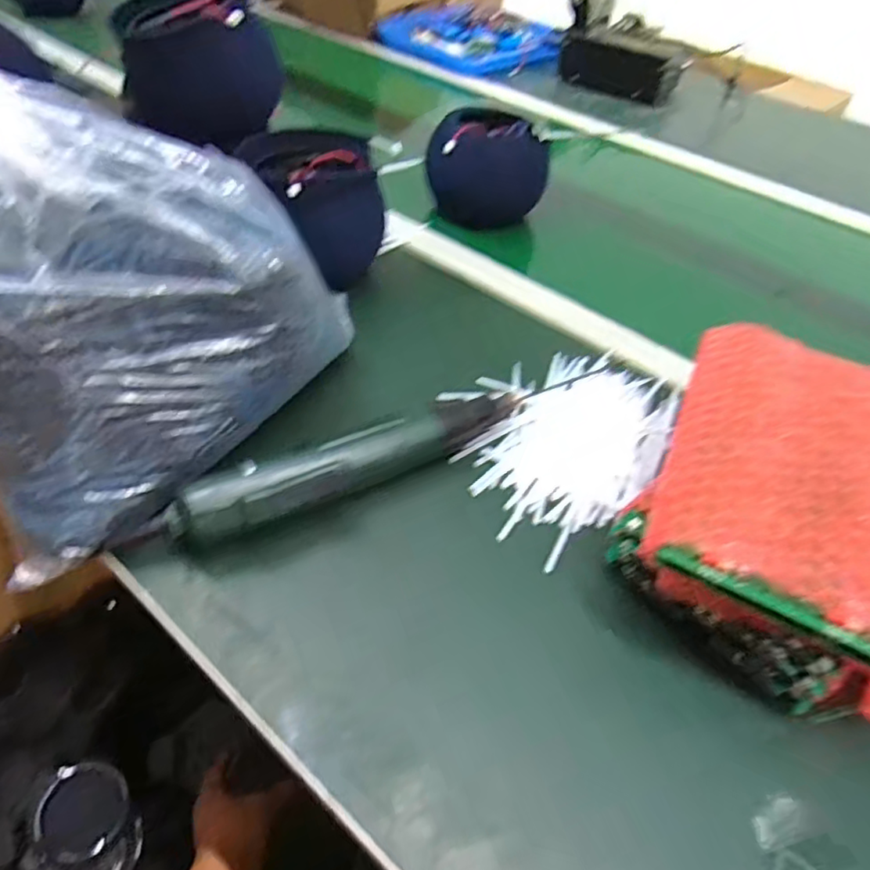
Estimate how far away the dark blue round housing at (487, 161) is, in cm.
68.4
